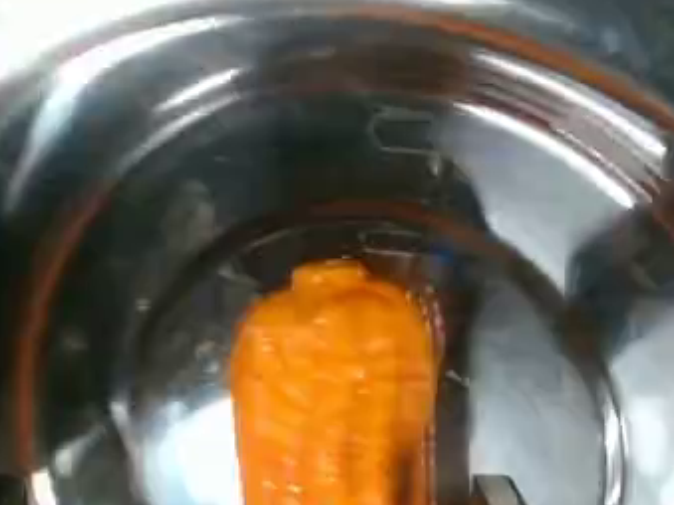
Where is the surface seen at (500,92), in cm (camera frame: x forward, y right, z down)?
(18.4, 3.9, -3.8)

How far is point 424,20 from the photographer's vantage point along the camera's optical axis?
0.13 m

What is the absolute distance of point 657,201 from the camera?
0.19 m

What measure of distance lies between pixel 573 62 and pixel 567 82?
0.165ft

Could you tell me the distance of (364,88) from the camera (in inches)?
7.45

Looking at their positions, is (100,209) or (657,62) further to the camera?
(100,209)

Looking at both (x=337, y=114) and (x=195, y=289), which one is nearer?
(x=337, y=114)

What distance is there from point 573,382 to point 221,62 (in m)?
0.12

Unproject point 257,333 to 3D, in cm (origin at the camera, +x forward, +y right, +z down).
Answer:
(18.1, -1.9, 1.9)

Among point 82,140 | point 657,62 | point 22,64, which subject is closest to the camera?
point 657,62

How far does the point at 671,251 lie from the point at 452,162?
5.8 centimetres

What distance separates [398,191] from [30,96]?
0.09 metres

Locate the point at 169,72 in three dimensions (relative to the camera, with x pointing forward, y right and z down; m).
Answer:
(0.183, -0.041, -0.044)

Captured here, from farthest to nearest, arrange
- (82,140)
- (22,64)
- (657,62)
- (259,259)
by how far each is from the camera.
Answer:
1. (259,259)
2. (82,140)
3. (22,64)
4. (657,62)

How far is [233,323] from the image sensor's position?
0.697ft

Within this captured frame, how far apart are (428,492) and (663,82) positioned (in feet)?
0.37

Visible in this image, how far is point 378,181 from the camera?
20.3 centimetres

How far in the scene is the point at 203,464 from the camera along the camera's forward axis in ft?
0.73

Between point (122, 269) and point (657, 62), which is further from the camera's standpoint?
point (122, 269)

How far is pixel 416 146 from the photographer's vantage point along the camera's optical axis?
0.20 m

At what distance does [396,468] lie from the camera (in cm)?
18.0

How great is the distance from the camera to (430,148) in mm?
197

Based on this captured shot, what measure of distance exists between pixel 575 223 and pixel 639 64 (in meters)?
0.08
